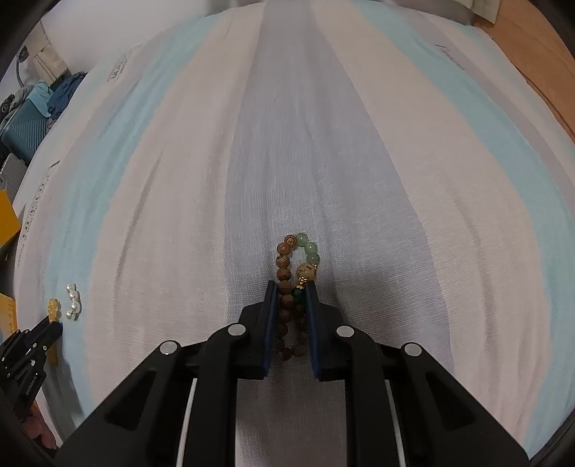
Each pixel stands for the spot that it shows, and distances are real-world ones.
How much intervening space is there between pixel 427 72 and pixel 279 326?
1.376 feet

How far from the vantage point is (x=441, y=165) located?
15.9 cm

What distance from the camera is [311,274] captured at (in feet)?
0.407

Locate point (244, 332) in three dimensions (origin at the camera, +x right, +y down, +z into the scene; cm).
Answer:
(-1.8, 3.6, 7.5)

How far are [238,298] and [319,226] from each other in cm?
6.8

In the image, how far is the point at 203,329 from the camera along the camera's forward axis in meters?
0.119

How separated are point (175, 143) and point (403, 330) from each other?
0.257 m

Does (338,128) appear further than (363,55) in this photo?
No

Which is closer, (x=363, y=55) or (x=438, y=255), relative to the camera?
(x=438, y=255)

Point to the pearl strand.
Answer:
[73, 302]

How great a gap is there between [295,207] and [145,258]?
122 millimetres

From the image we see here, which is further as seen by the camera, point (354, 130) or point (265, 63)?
point (265, 63)

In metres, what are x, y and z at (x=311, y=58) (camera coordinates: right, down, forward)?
(0.027, -0.270, 0.262)

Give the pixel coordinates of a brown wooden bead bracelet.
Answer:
[288, 266]

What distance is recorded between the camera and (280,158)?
0.561ft

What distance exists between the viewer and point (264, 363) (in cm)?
6.5

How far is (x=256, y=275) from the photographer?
0.132 m

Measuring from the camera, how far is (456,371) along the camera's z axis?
0.094 metres

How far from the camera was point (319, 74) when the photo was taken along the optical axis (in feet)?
0.772
